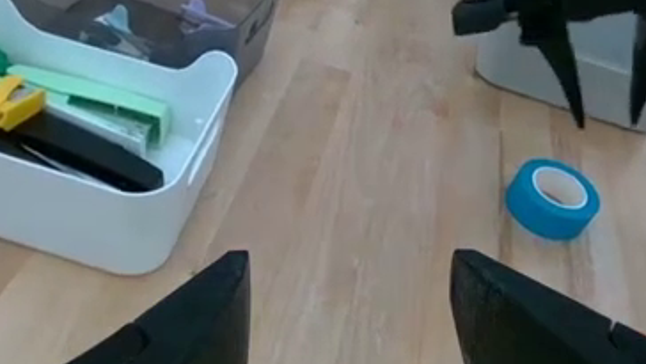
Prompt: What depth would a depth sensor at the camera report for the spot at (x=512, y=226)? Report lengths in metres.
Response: About 0.434 meters.

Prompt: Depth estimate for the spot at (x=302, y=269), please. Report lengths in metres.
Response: About 0.365 meters.

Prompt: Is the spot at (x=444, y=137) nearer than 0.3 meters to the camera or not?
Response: No.

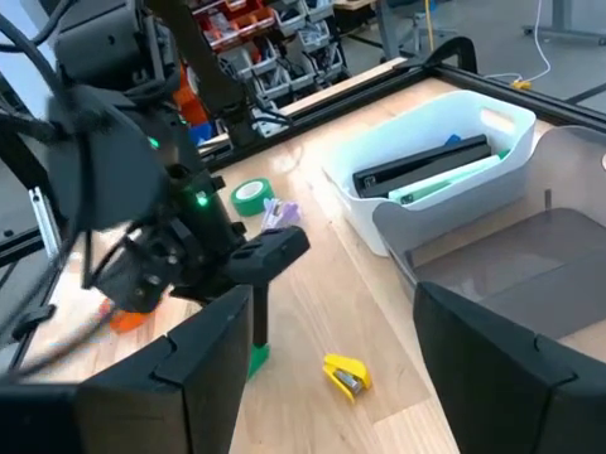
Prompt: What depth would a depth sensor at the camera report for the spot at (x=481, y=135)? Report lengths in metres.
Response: About 0.457 meters.

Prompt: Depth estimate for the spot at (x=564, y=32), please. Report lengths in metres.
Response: About 2.766 meters.

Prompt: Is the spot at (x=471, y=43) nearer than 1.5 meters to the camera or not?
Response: Yes.

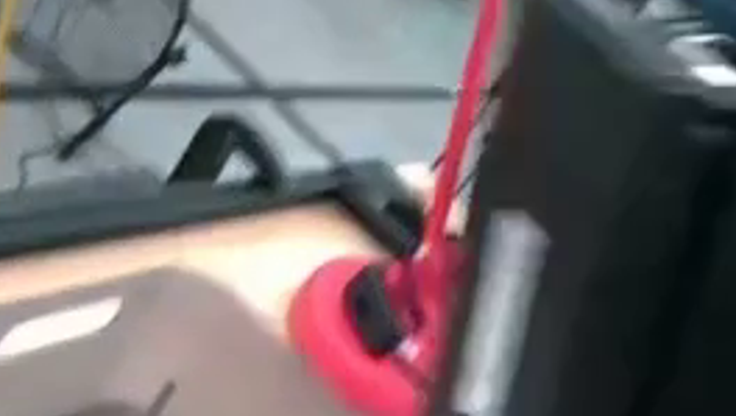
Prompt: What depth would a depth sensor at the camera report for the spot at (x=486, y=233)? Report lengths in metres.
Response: About 0.137 meters.

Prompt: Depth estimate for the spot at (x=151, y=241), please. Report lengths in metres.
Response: About 0.581 meters.

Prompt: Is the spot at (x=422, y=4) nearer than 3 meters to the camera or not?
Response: No.

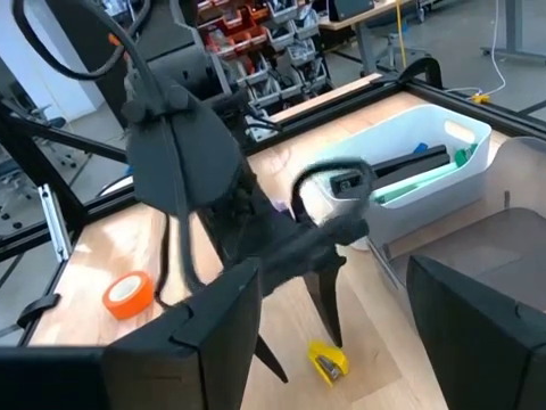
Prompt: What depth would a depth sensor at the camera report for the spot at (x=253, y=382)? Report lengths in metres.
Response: About 0.333 meters.

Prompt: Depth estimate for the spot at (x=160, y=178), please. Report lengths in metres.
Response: About 0.210 meters.

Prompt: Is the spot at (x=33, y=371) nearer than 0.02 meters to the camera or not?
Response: No.

